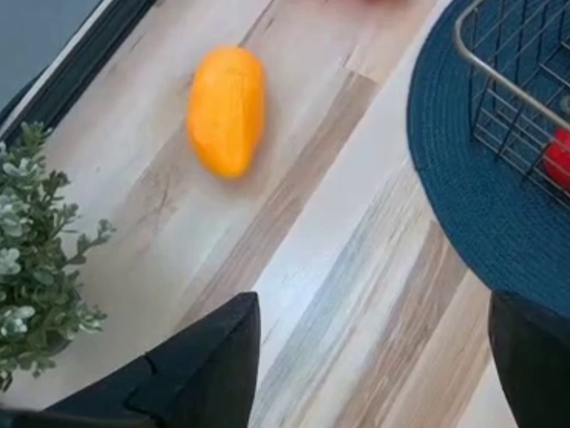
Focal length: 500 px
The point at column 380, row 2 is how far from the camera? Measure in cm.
It's 44.6 centimeters away.
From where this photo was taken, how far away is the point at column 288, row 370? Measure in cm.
36.1 centimeters from the camera.
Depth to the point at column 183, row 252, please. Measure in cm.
The depth is 40.1 centimeters.
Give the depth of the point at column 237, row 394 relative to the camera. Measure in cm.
Somewhere near 8.8 centimeters.
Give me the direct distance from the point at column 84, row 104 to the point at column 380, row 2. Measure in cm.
27.8 centimeters
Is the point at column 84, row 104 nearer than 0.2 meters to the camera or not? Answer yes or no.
no
